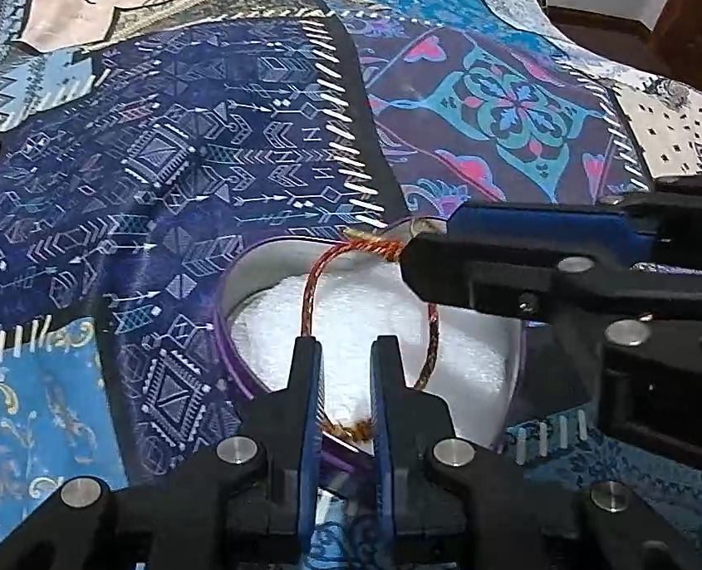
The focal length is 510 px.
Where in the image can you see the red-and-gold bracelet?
[314,288]

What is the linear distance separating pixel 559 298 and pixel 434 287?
36 millimetres

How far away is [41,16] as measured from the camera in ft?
1.106

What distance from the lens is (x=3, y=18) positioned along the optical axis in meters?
0.330

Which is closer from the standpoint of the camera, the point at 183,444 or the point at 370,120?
the point at 183,444

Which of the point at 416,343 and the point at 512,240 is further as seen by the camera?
the point at 416,343

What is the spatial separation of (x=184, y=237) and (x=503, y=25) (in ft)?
1.778

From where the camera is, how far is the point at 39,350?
18.3 centimetres

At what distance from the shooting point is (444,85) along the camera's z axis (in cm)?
27.1

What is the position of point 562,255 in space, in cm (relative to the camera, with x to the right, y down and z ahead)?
(4.5, -0.6, 10.2)

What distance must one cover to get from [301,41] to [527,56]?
0.568ft

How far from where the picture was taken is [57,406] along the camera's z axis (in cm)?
17.6

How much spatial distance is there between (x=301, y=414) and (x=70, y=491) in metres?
0.045

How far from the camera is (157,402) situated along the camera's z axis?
17.1 centimetres

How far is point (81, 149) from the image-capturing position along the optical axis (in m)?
0.214

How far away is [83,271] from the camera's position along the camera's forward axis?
0.184 metres

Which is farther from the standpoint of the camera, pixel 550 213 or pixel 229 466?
pixel 550 213

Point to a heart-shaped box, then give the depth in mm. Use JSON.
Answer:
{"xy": [268, 272], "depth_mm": 165}

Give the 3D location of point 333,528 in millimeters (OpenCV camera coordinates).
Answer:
(-5, 77, 147)
